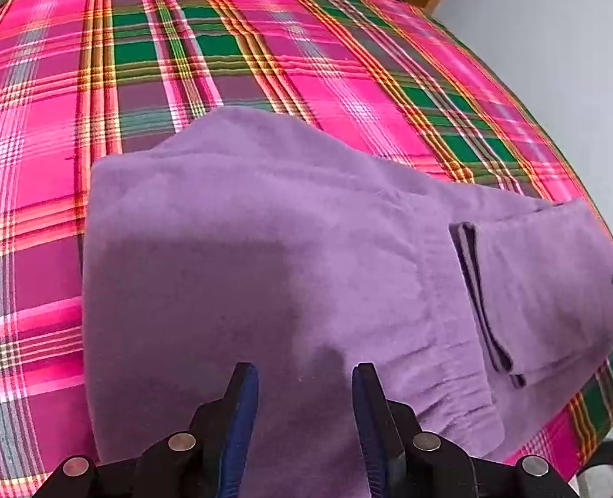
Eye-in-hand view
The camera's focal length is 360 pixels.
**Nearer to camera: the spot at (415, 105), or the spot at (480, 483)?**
Checking the spot at (415, 105) against the spot at (480, 483), the one with less depth is the spot at (480, 483).

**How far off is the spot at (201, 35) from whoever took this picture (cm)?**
Seen from the camera, the spot at (201, 35) lies at a depth of 29.2 cm.

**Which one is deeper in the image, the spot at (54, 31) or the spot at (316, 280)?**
From the camera's viewpoint, the farther of the spot at (316, 280) and the spot at (54, 31) is the spot at (54, 31).

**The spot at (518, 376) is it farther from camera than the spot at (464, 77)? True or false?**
false

